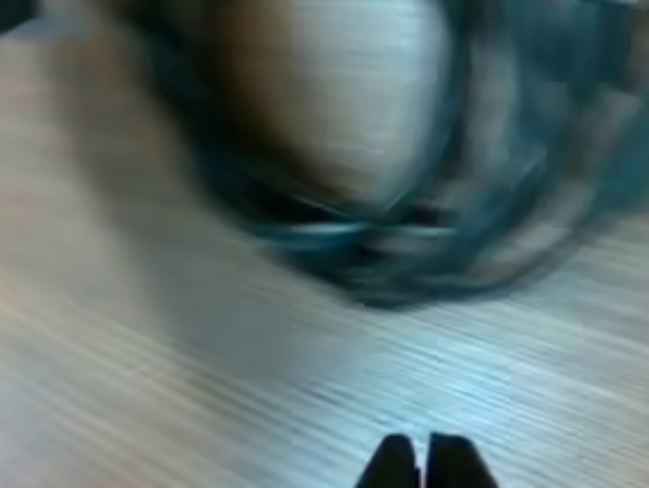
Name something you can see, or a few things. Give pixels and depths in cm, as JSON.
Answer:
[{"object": "coil", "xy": [461, 90], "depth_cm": 15.7}]

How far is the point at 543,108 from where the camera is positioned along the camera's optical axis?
145mm

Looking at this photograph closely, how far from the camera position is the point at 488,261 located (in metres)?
0.165

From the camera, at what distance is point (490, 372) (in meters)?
0.173

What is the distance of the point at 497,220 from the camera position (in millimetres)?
157

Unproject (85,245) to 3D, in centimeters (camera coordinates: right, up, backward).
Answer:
(-8.3, 0.0, -27.6)

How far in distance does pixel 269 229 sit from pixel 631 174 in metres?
0.097

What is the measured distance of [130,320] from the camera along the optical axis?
0.269 metres

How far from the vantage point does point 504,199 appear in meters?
0.155

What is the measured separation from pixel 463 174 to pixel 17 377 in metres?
0.246

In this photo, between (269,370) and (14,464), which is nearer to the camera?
(269,370)

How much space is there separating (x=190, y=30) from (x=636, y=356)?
0.483 feet

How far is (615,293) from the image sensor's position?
0.146 m

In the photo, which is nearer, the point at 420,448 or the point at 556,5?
the point at 556,5

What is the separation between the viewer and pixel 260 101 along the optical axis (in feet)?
0.661

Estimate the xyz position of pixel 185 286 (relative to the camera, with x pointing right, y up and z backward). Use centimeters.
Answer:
(-4.3, -1.3, -24.3)

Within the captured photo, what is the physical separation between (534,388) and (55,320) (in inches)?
8.02

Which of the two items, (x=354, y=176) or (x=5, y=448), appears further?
(x=5, y=448)
